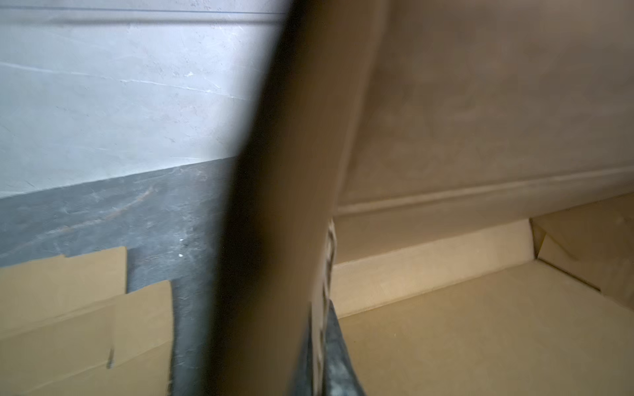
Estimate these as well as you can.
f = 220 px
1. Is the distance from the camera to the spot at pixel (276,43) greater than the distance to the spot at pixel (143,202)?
Yes
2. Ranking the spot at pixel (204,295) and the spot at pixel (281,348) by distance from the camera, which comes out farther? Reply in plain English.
Given the spot at pixel (204,295) and the spot at pixel (281,348), the farther one from the lens is the spot at pixel (204,295).
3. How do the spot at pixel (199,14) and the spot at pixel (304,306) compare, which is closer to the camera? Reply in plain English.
Of the spot at pixel (199,14) and the spot at pixel (304,306), nearest the camera position is the spot at pixel (304,306).
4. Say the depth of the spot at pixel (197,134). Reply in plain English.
Seen from the camera, the spot at pixel (197,134) lies at a depth of 43.3cm.
